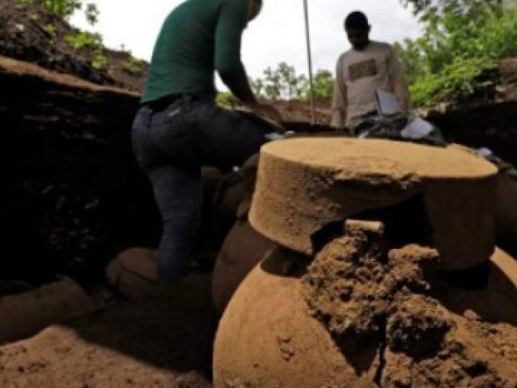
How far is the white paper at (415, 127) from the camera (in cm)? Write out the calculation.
Opposite edges: (401, 130), (435, 130)
Real size ≈ 14.8 cm
Apparent size = 435 - 401 = 34 px
Focal length ≈ 610 px
Distance = focal length × real size / apparent size = 610 × 14.8 / 34 = 265.5 cm
